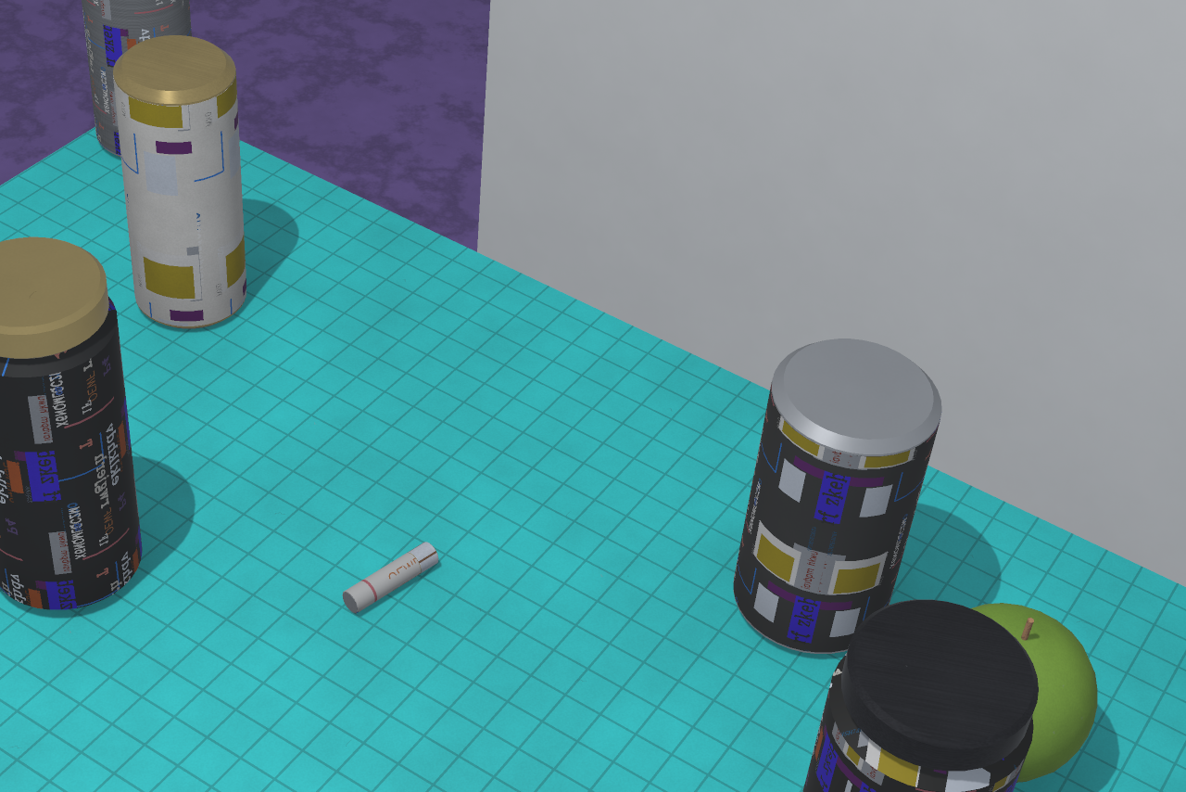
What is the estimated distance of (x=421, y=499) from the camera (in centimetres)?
84.5

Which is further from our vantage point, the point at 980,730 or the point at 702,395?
the point at 702,395

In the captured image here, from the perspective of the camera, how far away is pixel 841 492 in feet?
2.396

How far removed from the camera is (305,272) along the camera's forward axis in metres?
0.956

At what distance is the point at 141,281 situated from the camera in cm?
90.3

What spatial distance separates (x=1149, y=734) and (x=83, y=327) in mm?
449

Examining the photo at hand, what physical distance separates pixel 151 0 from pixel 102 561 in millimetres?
318

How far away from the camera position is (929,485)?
0.879m

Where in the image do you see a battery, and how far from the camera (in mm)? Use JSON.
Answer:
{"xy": [390, 577], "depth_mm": 797}

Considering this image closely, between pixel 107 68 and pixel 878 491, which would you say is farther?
pixel 107 68

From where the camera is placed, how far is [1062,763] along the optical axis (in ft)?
2.402

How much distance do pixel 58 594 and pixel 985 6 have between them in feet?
2.195

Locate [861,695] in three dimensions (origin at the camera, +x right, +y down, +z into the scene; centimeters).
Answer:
(8.3, 9.2, 59.4)

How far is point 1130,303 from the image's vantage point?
121.0 centimetres

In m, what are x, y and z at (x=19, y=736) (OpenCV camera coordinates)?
(-0.219, 0.130, 0.734)

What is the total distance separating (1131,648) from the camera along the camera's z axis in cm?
81.4

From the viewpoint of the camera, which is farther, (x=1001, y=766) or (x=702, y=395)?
(x=702, y=395)

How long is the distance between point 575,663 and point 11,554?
0.749ft
